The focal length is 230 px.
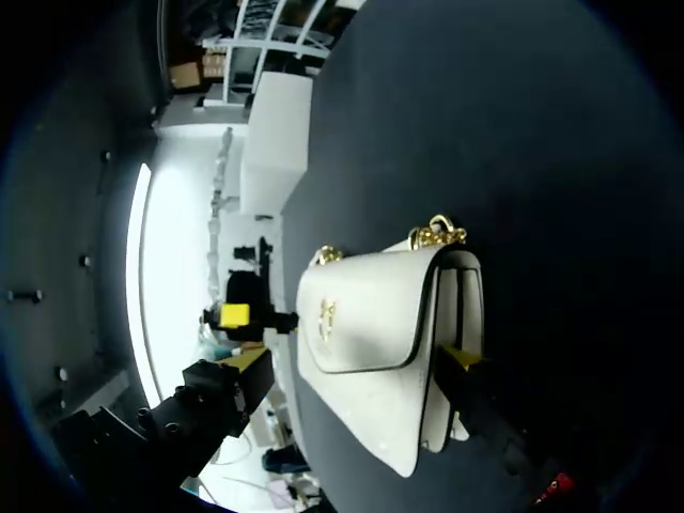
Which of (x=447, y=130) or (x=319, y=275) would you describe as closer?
(x=447, y=130)

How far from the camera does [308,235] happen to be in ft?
1.41

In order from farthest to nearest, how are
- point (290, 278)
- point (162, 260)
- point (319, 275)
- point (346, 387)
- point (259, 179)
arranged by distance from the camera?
point (162, 260), point (290, 278), point (259, 179), point (319, 275), point (346, 387)

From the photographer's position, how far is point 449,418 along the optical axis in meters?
0.10

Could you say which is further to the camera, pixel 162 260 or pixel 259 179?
pixel 162 260

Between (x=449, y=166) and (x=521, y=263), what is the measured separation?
81mm

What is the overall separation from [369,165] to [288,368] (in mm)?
717

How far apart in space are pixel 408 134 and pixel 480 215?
4.03 inches

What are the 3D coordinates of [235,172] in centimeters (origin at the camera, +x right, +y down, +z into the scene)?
(-162.4, -129.8, 265.6)

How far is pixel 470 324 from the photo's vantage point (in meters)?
0.11

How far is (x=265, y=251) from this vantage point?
68.60 inches

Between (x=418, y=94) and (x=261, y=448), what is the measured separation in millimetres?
3885

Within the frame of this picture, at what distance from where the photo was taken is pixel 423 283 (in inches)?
3.57

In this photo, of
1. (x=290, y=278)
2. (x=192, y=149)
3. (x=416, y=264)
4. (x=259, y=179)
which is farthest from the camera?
(x=192, y=149)

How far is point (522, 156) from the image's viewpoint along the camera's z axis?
86 mm

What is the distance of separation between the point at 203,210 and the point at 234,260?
0.81 metres

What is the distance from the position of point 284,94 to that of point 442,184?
510mm

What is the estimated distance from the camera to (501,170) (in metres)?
0.10

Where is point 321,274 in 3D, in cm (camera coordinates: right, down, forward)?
(-2.8, 0.7, 19.9)

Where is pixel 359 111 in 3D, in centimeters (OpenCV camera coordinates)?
(0.9, -19.9, 24.4)

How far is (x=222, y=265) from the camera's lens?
244.2cm

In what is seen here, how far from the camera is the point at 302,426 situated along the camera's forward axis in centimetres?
59.6
